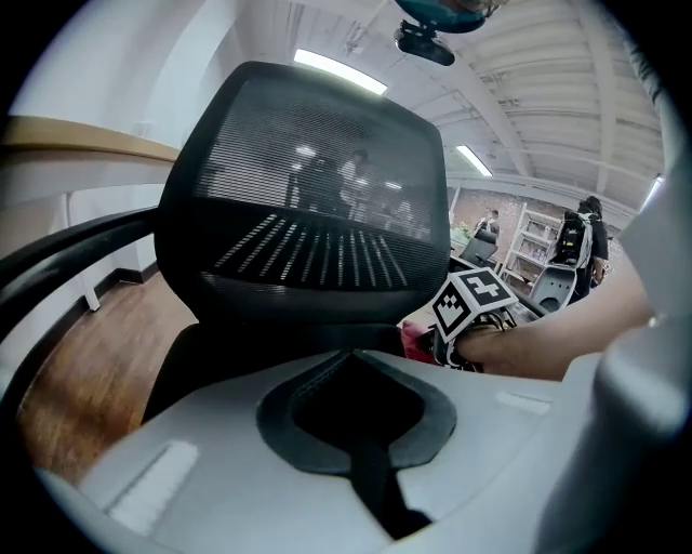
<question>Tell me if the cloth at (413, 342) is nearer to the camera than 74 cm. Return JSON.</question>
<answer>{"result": true}</answer>
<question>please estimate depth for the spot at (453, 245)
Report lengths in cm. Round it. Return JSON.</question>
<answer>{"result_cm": 238}</answer>
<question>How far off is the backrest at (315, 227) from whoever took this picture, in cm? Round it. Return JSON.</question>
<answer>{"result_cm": 24}</answer>
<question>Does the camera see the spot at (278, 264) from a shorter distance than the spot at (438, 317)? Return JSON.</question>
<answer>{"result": false}</answer>
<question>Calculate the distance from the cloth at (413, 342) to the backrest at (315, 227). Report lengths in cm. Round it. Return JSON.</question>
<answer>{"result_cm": 29}</answer>
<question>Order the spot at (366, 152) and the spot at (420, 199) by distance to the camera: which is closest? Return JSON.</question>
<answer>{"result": "spot at (366, 152)"}</answer>
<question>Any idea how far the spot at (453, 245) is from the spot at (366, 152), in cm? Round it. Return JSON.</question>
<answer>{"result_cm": 275}</answer>
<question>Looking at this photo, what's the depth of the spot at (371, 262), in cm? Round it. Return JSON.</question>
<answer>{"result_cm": 28}</answer>
